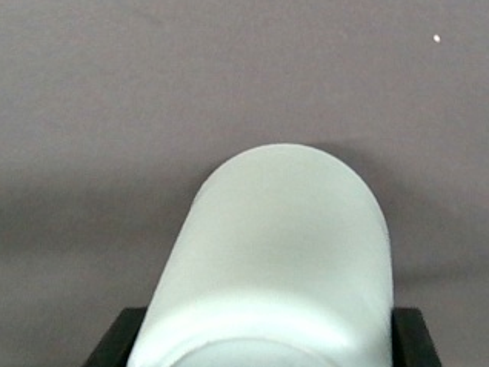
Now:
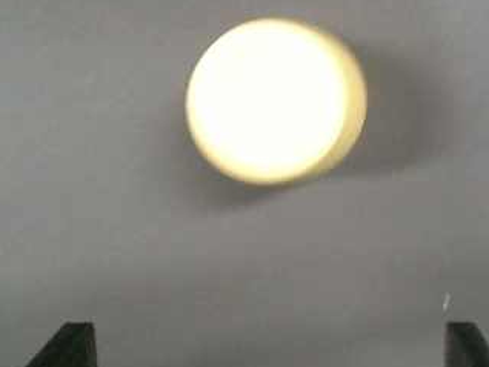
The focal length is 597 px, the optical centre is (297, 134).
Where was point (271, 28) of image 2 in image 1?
out of view
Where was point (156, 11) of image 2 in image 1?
out of view
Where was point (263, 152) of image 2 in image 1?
out of view
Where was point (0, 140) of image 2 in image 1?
out of view
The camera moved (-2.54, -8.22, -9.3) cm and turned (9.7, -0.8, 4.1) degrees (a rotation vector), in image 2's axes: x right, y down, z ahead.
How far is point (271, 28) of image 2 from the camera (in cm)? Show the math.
In image 1: out of view, so can't triangulate
Estimated depth ≈ 21.7 cm
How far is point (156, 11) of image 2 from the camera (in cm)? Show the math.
In image 1: out of view, so can't triangulate
Estimated depth ≈ 29.6 cm
